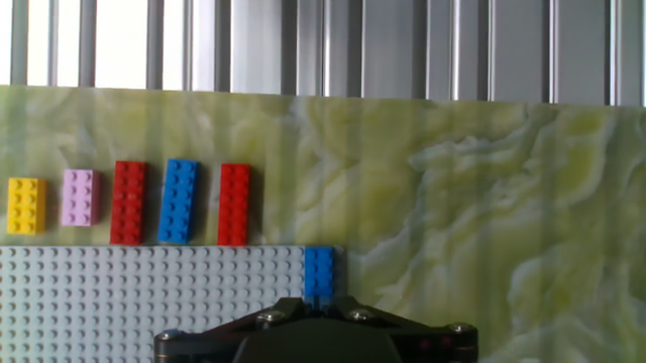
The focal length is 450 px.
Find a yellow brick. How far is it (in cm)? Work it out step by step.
Location: (24, 206)
Edges: (26, 177), (26, 234)
Apparent size = 234 − 177 = 57 px
Physical size ≈ 3.2 cm
Distance = focal length × physical size ÷ apparent size = 450 × 3.2 ÷ 57 = 25.3 cm
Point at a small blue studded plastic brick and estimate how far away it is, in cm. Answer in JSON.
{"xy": [318, 272], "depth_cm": 26.4}
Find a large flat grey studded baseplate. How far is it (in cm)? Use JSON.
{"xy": [141, 296], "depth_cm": 26.8}
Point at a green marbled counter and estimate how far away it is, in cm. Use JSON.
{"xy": [474, 202], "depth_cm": 27.7}
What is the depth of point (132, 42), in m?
0.273
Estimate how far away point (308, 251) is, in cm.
26.3
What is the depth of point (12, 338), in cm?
26.5
